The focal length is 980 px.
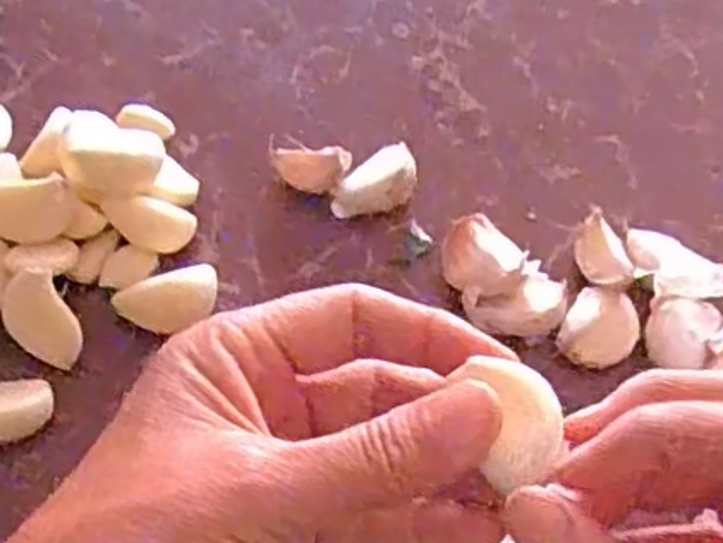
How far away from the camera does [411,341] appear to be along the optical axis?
258mm

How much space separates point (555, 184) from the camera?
381 mm

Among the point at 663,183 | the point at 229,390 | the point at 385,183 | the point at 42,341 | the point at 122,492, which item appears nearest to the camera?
the point at 122,492

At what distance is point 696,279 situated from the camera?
13.56 inches

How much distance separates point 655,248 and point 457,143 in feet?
0.278

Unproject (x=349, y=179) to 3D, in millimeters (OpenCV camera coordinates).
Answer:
(-4, -33, 349)

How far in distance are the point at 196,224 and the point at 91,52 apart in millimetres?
94

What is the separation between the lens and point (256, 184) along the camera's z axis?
1.175ft

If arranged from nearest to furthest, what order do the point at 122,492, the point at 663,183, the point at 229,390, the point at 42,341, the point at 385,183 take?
the point at 122,492
the point at 229,390
the point at 42,341
the point at 385,183
the point at 663,183

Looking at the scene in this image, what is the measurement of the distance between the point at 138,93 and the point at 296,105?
2.39 inches

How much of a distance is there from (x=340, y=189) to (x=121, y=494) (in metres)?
0.161

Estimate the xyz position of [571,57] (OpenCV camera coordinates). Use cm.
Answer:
(8.8, -9.0, 41.5)

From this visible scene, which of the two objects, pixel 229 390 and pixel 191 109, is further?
pixel 191 109

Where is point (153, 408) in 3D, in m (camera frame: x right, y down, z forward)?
(-0.051, 0.033, 0.237)

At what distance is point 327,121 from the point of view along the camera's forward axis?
378 mm

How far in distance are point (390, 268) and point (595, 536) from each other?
0.157 meters

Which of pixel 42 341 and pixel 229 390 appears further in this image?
pixel 42 341

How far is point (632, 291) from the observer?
0.349 m

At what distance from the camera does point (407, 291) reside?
34.8 centimetres

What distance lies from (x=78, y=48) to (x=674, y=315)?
0.804ft

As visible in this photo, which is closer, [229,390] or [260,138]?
[229,390]

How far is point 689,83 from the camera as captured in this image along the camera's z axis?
1.367 feet

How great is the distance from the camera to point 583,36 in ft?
1.385
